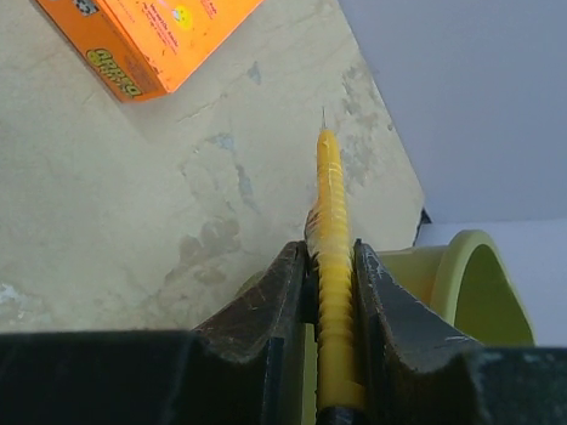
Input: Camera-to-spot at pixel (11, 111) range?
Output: around 24.0 cm
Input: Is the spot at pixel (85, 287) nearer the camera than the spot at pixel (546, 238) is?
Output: yep
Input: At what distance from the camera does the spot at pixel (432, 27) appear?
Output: around 47.5 cm
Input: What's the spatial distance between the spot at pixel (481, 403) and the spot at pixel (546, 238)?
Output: around 65.6 cm
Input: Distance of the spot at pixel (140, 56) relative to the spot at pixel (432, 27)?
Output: around 34.0 cm
